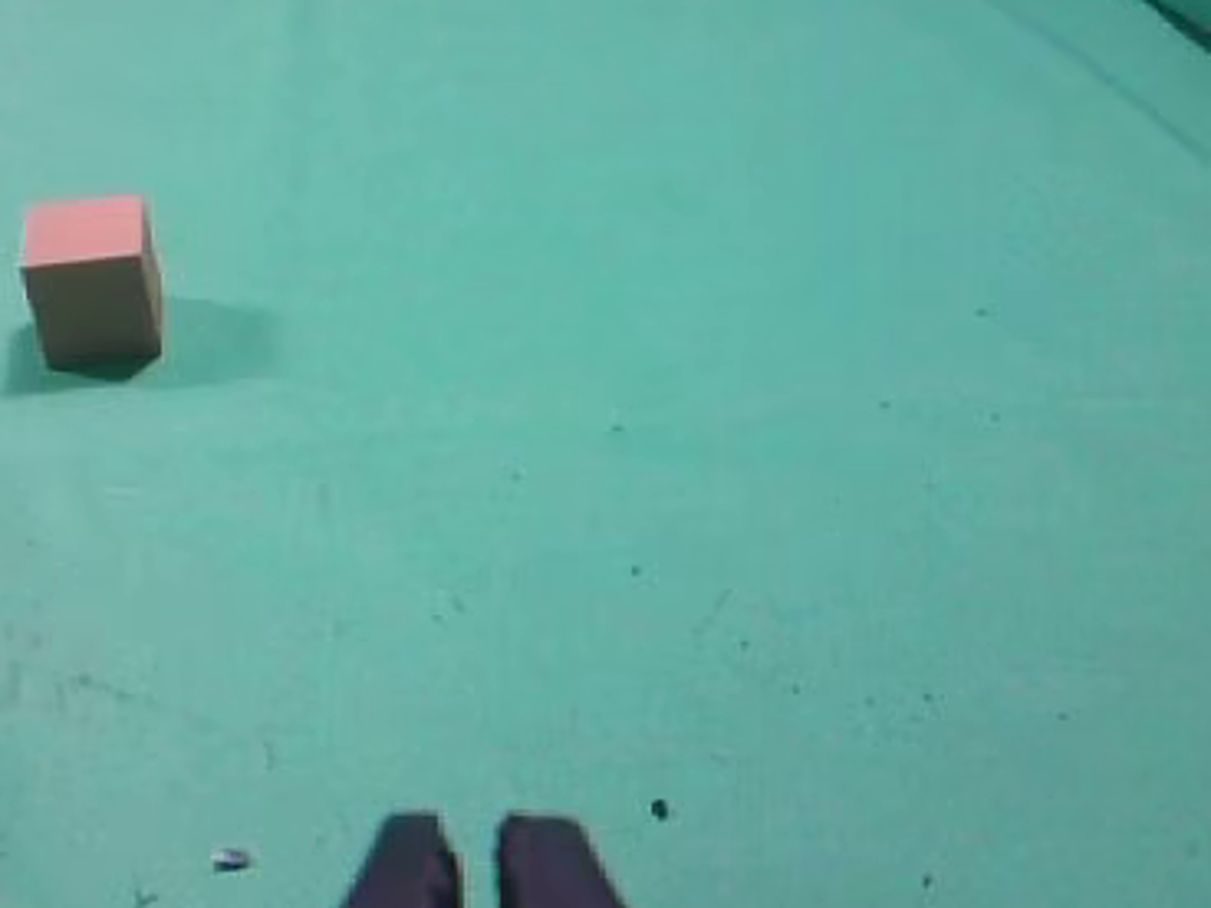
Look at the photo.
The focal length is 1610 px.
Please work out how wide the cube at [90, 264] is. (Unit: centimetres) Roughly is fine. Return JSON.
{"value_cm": 3}

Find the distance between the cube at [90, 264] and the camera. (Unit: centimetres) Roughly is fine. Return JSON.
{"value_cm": 40}

